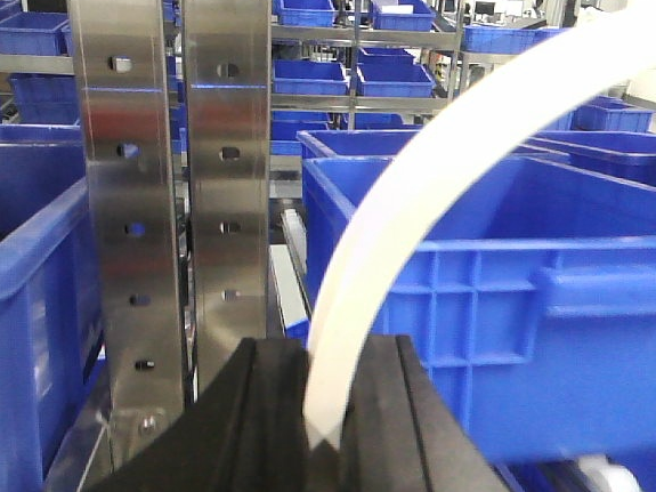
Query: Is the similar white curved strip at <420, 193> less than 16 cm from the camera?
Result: Yes.
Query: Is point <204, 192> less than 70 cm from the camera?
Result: Yes.
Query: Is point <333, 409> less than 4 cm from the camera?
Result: No.
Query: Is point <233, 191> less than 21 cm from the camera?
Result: No.
